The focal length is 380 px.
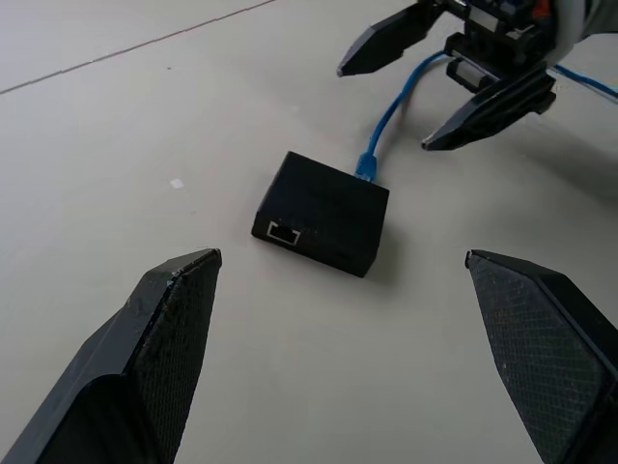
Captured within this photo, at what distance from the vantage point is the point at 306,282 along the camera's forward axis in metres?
0.173

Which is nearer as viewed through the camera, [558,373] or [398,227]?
[558,373]

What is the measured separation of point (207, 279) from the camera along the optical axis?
0.090 metres

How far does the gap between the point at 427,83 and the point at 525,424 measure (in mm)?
279

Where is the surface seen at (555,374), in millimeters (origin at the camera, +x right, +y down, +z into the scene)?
(44, 25, 67)

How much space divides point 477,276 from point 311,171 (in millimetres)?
113

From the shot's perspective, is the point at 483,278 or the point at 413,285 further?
the point at 413,285

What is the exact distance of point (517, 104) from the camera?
0.616ft

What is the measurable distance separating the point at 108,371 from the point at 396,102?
258 mm

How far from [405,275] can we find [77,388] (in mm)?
156

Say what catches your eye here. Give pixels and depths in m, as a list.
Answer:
- box (323,214): 0.180 m

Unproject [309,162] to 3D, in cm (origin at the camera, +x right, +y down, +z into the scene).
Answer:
(0.0, -3.6, 19.6)

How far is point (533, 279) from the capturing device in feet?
0.244

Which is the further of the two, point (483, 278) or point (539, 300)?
point (483, 278)

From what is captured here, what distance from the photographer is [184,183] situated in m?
0.189

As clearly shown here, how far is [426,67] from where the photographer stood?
12.29 inches

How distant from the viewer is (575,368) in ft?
0.204

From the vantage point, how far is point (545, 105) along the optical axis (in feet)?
0.643
